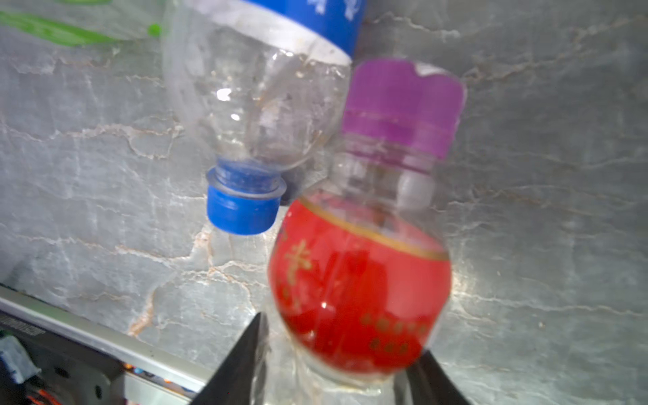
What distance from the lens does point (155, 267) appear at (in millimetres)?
145

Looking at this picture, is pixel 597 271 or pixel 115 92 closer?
pixel 597 271

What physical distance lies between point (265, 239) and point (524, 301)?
12.6cm

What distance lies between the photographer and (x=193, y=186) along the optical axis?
0.13 metres

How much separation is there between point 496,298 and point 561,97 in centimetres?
8.2

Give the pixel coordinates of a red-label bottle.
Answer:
[358, 291]

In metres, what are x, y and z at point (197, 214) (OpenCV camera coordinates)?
(-0.076, 0.011, 0.132)

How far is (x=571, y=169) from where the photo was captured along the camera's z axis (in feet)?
0.30

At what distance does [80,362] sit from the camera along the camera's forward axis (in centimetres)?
16.1

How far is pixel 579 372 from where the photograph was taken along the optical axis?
100 millimetres

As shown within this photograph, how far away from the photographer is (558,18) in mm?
85

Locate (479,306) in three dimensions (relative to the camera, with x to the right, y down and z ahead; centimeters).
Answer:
(7.0, 4.8, 10.5)

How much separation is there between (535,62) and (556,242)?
69mm

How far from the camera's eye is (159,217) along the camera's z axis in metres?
0.14

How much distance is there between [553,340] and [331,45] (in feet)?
0.48

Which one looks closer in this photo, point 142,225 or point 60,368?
point 142,225

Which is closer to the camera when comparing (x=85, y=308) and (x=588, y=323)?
(x=588, y=323)

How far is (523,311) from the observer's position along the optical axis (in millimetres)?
102
